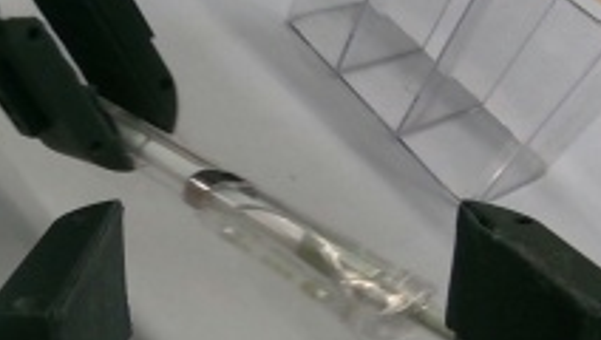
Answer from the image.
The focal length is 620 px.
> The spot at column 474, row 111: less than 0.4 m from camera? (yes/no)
Yes.
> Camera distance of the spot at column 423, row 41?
Looks like 23.6 cm.
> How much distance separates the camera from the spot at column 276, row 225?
It's 13.2 cm away.
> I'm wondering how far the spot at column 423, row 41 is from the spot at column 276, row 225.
About 12.9 cm apart.
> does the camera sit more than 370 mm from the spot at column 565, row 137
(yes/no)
No.
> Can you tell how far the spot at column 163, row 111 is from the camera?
That's 14.4 cm.
